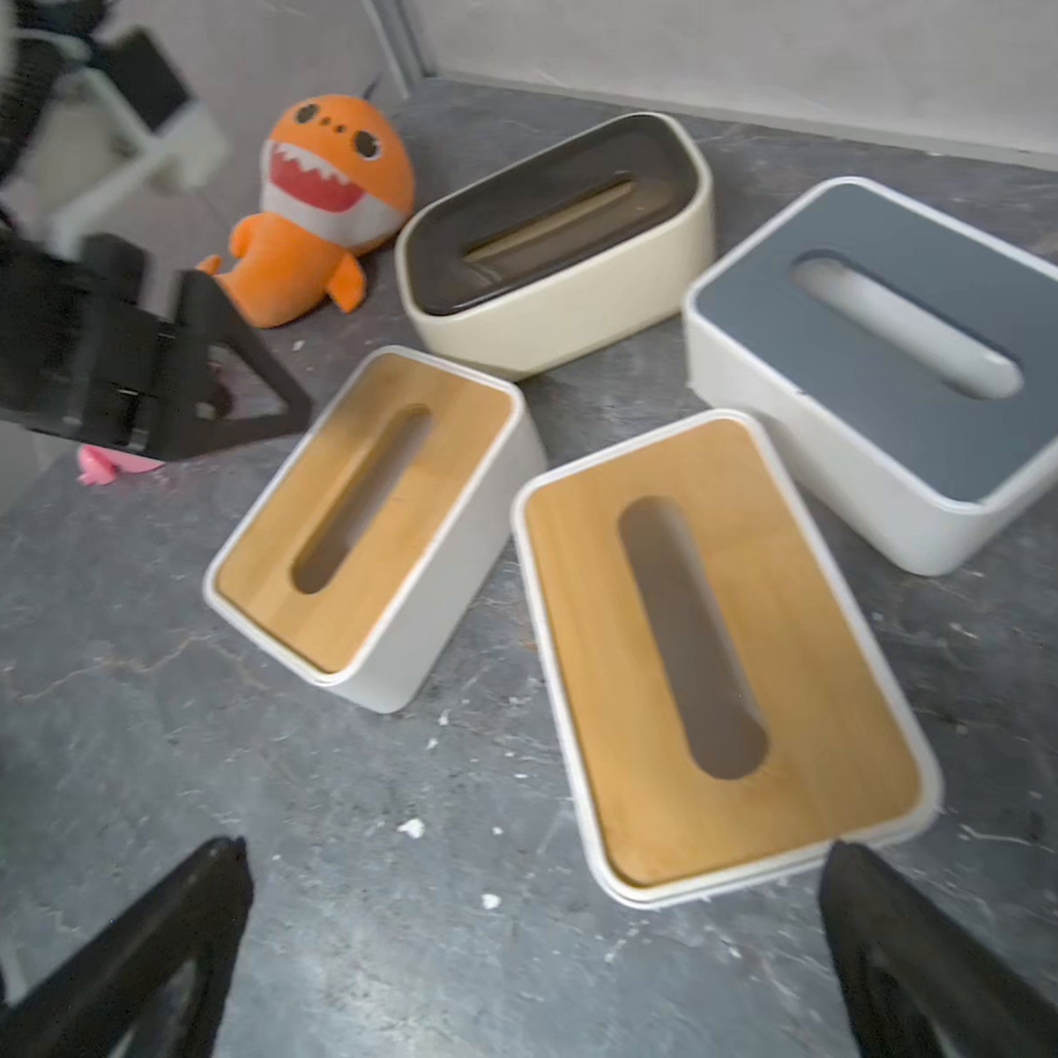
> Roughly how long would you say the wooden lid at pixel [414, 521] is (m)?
0.169 meters
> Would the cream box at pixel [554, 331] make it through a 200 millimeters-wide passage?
Yes
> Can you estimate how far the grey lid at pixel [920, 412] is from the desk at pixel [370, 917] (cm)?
33.3 centimeters
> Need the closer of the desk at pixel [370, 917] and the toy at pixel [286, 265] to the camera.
The desk
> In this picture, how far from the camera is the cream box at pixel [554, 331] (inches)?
14.6 inches
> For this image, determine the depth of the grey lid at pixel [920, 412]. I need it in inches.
10.2 inches
